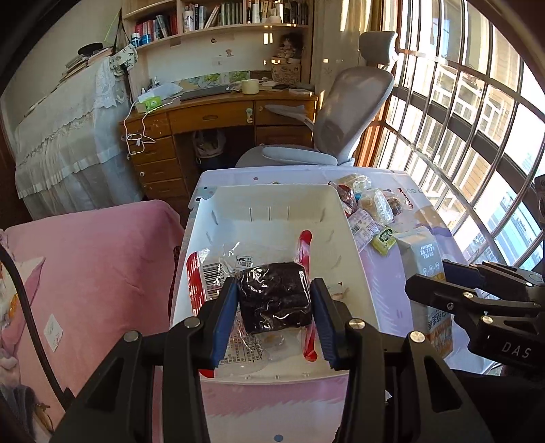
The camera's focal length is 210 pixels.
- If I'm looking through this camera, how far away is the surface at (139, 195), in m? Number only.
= 1.352
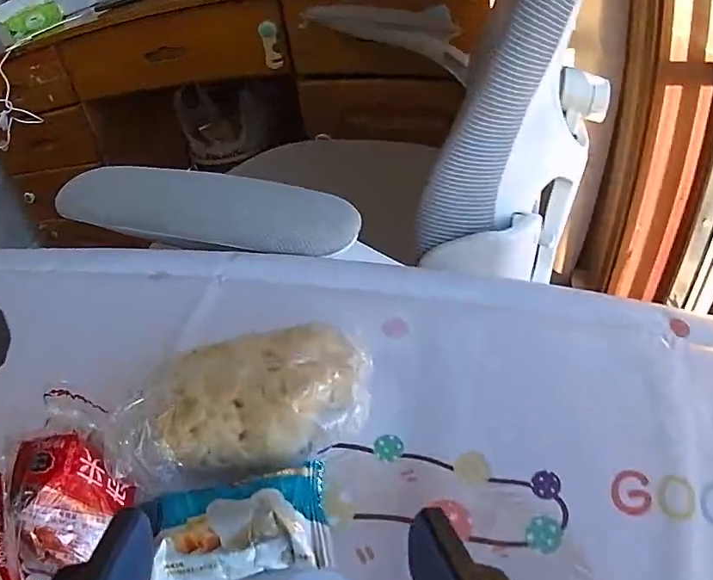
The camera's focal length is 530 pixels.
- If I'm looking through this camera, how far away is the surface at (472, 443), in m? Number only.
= 0.205
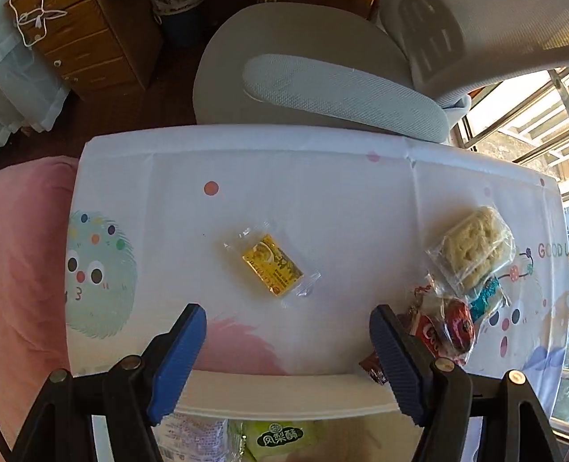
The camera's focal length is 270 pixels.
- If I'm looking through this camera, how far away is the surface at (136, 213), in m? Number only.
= 0.218
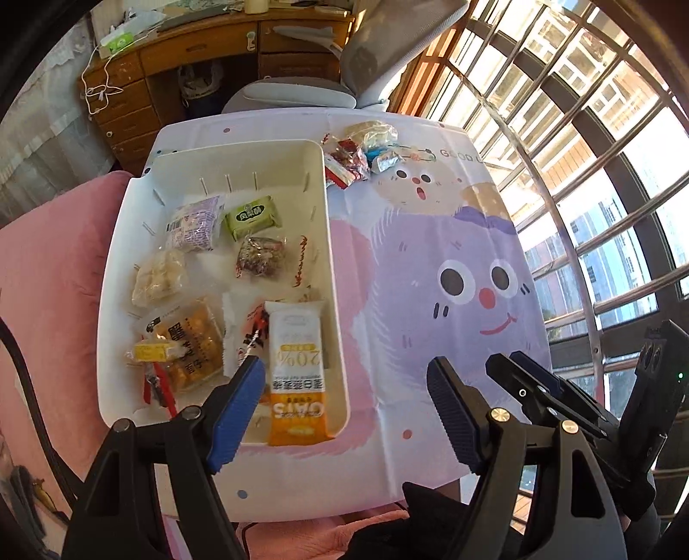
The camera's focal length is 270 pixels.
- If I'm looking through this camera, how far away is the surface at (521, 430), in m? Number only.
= 0.062
